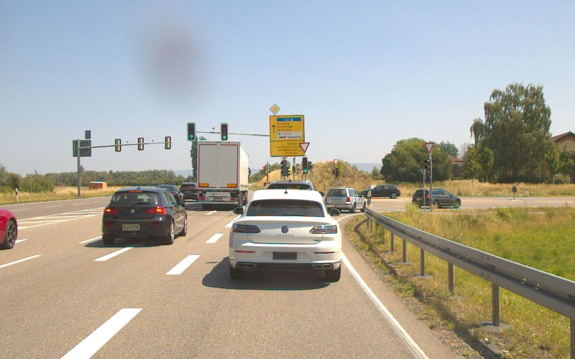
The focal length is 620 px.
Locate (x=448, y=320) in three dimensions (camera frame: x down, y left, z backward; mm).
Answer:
(1557, -1856, -7202)

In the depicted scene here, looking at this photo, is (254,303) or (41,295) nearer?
(254,303)

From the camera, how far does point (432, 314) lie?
7548mm

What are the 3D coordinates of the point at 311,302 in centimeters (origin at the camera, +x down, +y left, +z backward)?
(154, -31, -819)

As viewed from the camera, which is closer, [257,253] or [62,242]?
[257,253]

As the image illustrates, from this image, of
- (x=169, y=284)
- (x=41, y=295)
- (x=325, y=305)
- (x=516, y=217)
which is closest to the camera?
(x=325, y=305)

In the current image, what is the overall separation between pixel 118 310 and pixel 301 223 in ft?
9.80

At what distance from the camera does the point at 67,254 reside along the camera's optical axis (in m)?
13.8

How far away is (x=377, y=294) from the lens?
8.91 m

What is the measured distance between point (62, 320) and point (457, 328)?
4.43 meters

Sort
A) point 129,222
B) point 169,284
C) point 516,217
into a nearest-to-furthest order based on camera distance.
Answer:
point 169,284 < point 129,222 < point 516,217

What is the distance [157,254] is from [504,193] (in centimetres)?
6533

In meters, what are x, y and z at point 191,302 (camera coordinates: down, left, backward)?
(1.53, 1.26, -8.17)

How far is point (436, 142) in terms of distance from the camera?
4193cm

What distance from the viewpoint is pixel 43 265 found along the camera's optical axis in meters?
12.0

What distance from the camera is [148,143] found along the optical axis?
69466mm

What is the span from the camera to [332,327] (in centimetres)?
678

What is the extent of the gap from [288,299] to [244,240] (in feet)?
4.42

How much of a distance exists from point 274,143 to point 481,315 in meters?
40.4

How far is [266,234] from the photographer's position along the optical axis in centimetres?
927

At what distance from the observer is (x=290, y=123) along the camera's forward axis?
4745 centimetres

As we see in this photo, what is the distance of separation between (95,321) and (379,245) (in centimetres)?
1049

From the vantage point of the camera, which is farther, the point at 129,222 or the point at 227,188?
the point at 227,188
